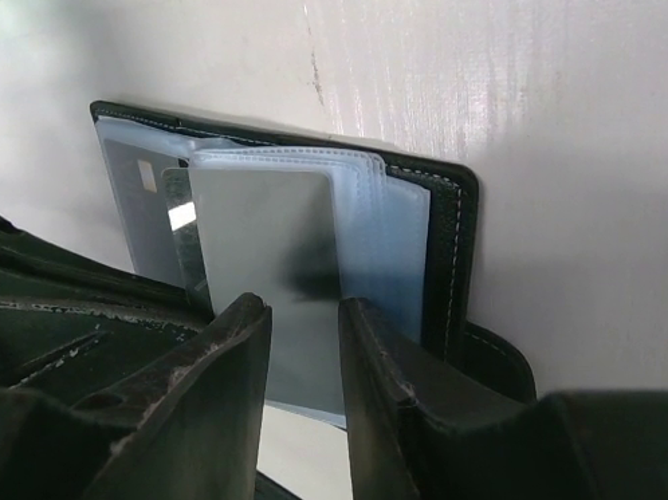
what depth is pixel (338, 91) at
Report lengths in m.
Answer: roughly 0.129 metres
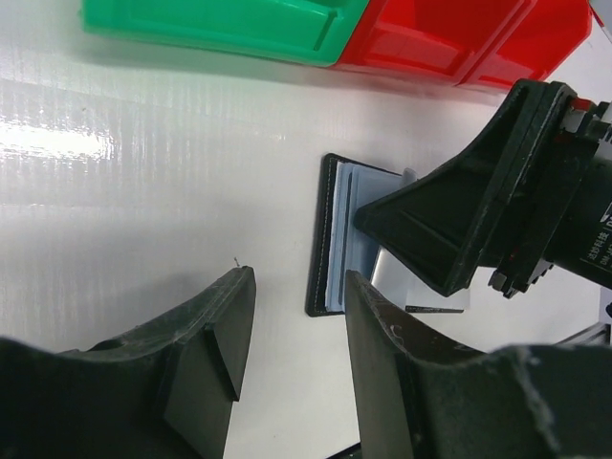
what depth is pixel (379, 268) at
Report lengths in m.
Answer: roughly 0.264 metres
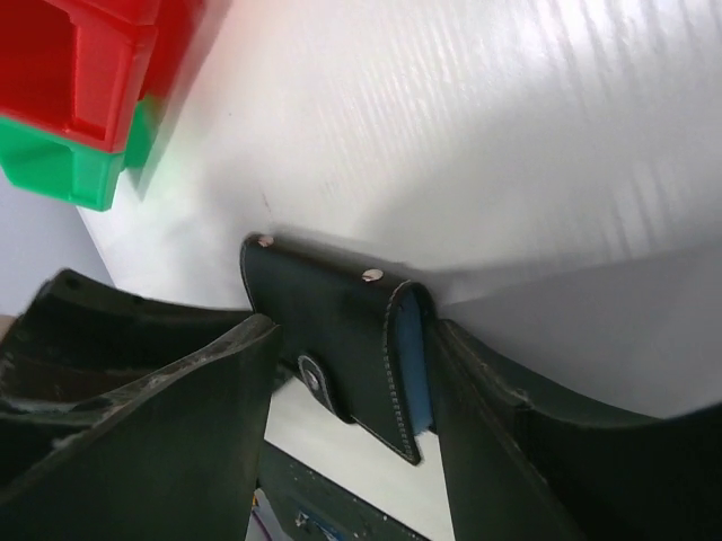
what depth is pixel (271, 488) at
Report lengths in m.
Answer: roughly 0.421 metres
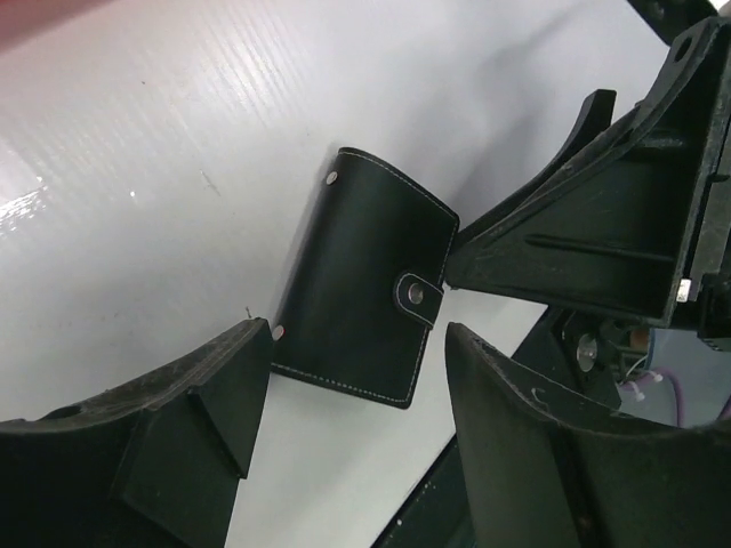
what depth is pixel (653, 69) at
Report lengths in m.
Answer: roughly 0.426 metres
